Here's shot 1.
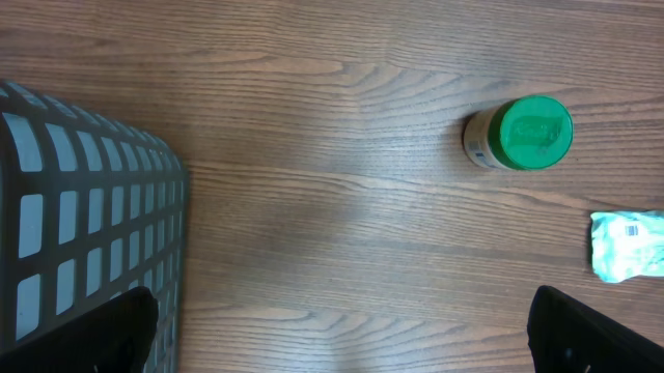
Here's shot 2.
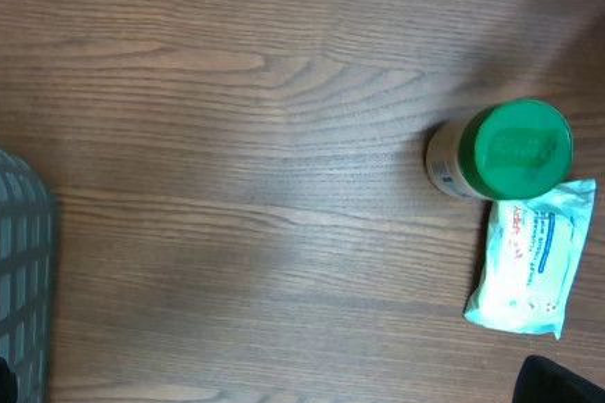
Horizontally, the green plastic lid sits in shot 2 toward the right.
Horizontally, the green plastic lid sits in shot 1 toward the right.
